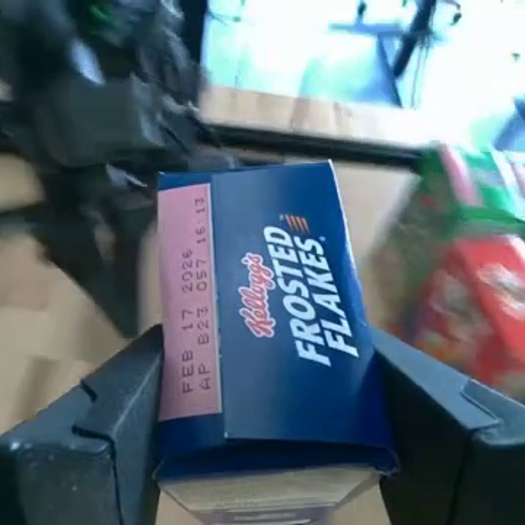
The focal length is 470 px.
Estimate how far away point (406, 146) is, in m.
0.533
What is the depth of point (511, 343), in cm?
21.1
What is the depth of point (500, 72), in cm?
263.9
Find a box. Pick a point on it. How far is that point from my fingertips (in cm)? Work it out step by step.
Where the fingertips would meet: at (266, 342), depth ≈ 10.9 cm
Box: at (264, 315), depth ≈ 9.1 cm
Forward = object depth − fingertip depth = 9.1 − 10.9 = -1.8 cm
Right of the fingertips ≈ -0.2 cm
Down from the fingertips ≈ -0.8 cm
Straight-line distance = √(forward² + right² + down²) = √((-1.8)² + (-0.2)² + (-0.8)²) = 2.0 cm
